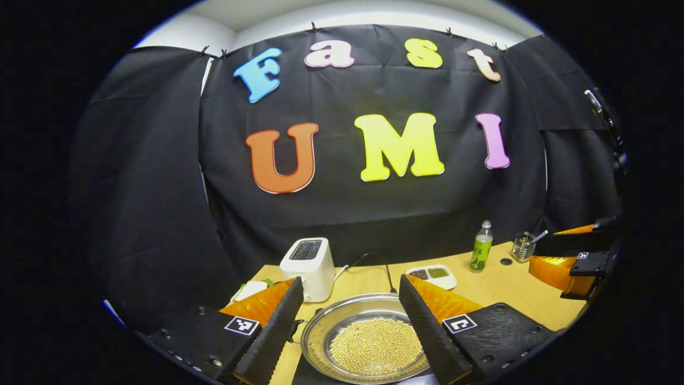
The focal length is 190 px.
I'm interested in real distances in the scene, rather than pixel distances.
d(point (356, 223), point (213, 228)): 0.69 metres
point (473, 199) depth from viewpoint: 0.70 metres
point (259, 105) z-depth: 0.73 metres
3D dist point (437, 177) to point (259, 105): 0.87 metres
